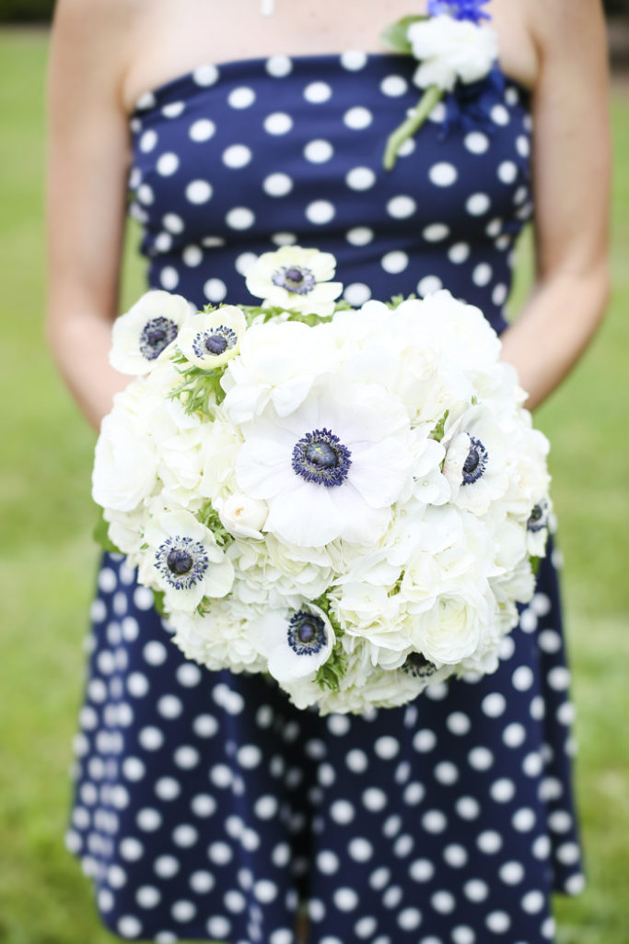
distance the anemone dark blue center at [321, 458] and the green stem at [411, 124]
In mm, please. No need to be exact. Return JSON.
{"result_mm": 327}
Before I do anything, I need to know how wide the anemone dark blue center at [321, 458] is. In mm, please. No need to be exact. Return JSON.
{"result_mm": 31}
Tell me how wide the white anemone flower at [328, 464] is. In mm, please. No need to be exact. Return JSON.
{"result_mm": 90}
